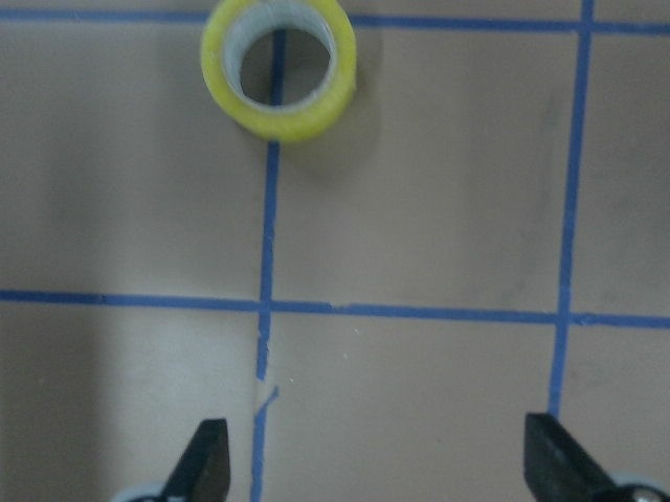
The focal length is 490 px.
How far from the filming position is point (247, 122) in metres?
0.35

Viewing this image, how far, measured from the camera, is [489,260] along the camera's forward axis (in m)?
0.40

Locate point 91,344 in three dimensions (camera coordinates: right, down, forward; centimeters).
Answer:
(-20.7, 7.8, 41.0)

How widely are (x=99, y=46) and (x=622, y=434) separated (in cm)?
53.7

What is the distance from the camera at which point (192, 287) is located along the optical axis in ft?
1.33

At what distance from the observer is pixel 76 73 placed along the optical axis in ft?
1.31

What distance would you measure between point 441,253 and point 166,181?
0.766 feet

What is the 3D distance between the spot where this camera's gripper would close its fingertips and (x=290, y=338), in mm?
249

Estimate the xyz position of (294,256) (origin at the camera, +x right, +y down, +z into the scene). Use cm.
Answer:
(-3.4, 0.3, 40.1)

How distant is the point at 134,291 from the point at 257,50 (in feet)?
0.73

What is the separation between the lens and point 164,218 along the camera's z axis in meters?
0.40

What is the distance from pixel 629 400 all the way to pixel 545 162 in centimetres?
20.8

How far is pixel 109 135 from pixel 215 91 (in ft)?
0.38

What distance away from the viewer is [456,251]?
39.7 cm

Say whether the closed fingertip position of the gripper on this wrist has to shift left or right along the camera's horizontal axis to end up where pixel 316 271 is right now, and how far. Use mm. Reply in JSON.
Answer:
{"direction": "left", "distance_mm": 28}

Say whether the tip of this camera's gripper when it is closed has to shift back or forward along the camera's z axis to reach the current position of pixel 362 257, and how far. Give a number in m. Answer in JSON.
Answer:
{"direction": "forward", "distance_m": 0.239}

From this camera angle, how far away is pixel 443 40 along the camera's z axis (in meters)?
0.39

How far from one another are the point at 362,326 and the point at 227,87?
8.36 inches

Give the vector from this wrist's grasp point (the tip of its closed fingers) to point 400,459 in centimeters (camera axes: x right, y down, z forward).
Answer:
(4.1, 11.6, 24.6)

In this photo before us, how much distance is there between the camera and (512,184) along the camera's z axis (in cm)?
39.3

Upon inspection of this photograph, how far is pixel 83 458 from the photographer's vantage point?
414mm

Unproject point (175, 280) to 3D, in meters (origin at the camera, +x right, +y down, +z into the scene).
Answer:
(-0.134, 0.023, 0.405)
